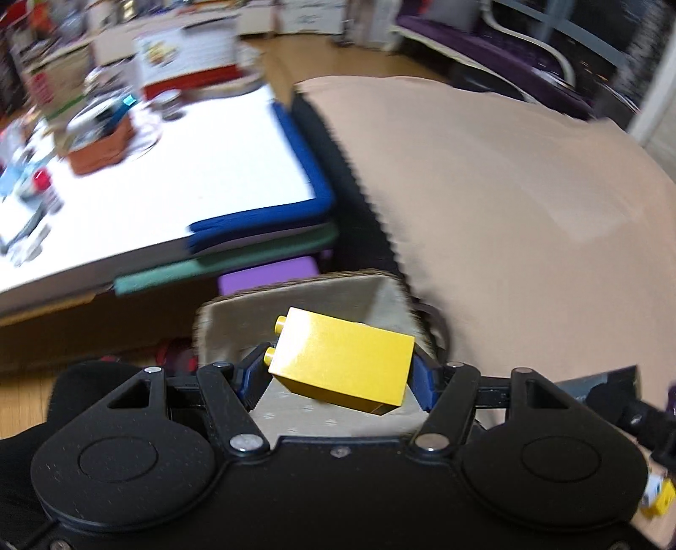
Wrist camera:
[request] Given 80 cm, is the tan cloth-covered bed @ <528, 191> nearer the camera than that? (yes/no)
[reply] yes
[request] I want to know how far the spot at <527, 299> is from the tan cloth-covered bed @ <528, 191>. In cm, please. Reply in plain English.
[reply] Best guess: 20.7 cm.
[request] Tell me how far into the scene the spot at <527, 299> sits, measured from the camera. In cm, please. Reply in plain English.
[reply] Roughly 30.1 cm.
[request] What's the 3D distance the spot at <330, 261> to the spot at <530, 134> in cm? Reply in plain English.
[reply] It comes to 54.3 cm.
